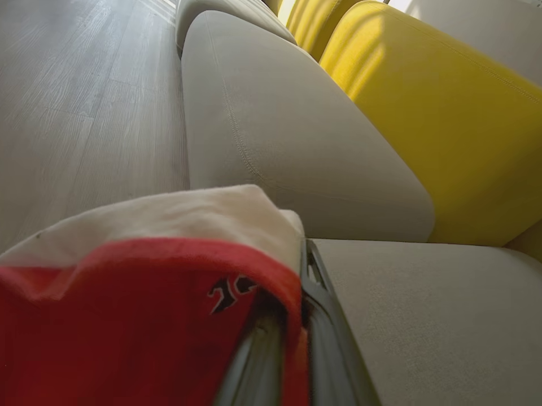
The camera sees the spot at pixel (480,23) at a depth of 989mm.
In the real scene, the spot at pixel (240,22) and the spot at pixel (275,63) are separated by 394mm, point to point.
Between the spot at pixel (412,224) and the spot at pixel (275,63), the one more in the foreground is the spot at pixel (412,224).
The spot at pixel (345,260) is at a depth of 373mm.
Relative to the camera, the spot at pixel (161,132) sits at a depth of 1036mm.
